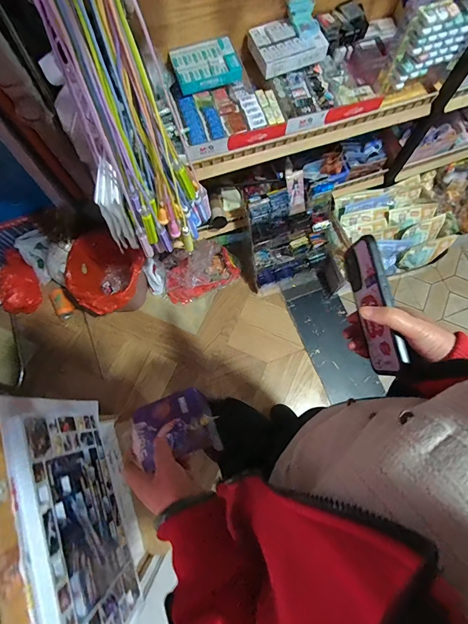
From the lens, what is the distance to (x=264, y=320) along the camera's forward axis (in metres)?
1.36

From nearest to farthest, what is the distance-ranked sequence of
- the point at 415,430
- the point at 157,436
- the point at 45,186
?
the point at 415,430 → the point at 157,436 → the point at 45,186

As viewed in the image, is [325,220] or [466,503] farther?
[325,220]

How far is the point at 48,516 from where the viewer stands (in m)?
0.55

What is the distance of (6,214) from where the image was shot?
1.16 m

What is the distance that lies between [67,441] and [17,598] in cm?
25.1

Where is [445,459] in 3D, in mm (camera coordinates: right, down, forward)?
(120, 84, 193)

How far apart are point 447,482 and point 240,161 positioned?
0.90m

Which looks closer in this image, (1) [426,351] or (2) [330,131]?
(1) [426,351]

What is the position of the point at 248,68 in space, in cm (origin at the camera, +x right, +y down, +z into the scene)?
(4.0, -67.6, 94.4)

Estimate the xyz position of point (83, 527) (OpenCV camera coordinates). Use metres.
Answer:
(-0.279, 0.401, 0.631)

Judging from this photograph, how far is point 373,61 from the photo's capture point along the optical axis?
96.4 cm

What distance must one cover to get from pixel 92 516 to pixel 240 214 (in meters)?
0.96

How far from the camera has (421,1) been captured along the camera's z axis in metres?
0.73

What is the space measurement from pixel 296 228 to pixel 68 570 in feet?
3.46

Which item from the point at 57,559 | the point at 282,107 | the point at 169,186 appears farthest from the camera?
the point at 282,107

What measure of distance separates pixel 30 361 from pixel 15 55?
0.99 meters

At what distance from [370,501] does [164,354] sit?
1183mm

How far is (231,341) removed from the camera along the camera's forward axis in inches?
52.77

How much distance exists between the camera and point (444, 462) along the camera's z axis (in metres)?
0.19

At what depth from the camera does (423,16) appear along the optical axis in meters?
0.75

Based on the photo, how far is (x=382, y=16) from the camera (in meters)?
0.95

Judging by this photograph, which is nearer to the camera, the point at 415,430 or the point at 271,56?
the point at 415,430
